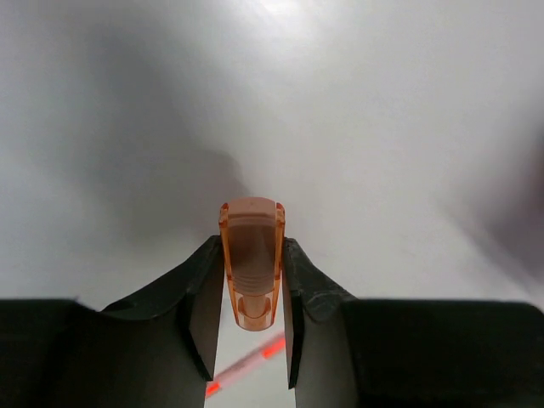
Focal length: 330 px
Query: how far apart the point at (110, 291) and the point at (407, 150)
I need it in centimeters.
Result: 19.7
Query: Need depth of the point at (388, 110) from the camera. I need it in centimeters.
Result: 17.7
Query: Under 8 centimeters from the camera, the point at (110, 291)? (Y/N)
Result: N.
